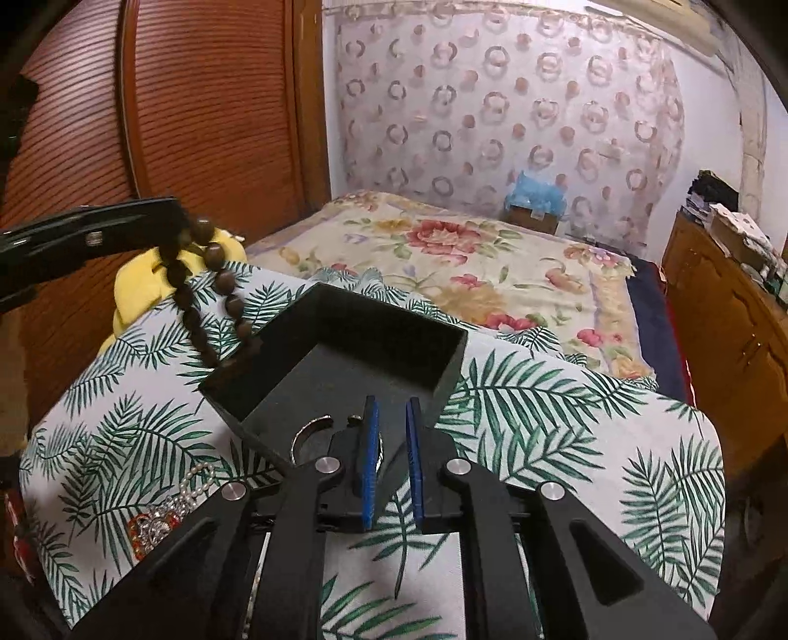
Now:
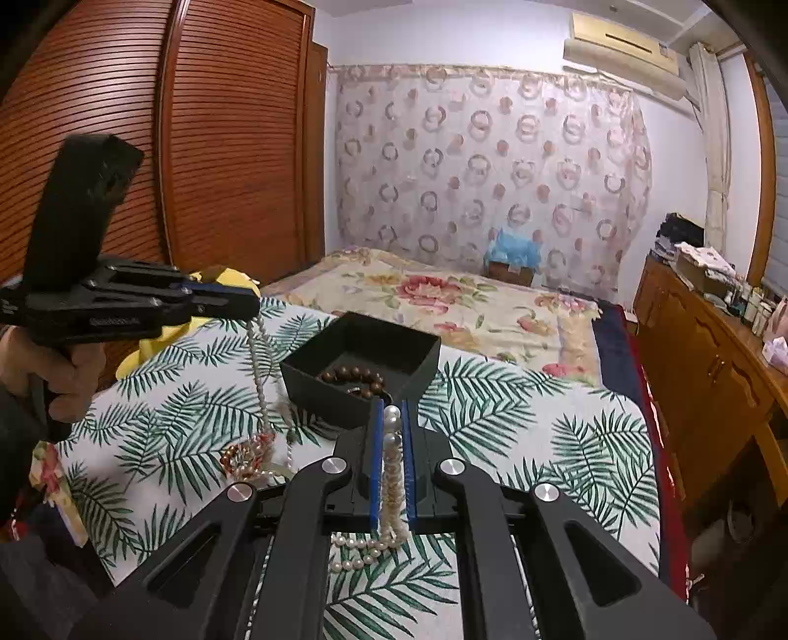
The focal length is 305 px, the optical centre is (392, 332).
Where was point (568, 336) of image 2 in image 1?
[602, 295]
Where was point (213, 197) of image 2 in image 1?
[190, 150]
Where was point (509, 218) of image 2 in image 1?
[531, 160]
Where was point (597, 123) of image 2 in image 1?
[624, 67]
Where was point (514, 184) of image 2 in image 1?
[535, 124]
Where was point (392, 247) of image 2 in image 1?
[403, 190]
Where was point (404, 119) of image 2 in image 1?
[411, 56]
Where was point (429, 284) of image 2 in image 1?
[445, 230]
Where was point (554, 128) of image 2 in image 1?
[578, 68]
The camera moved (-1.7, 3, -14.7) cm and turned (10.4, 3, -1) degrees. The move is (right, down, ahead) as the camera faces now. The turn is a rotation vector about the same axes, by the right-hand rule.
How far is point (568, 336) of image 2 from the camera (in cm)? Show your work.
In image 1: (602, 295)
Lens distortion: too large to triangulate
Depth: about 100.4 cm
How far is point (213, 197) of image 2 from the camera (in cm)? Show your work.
In image 1: (190, 150)
Lens distortion: too large to triangulate
Depth: about 86.9 cm
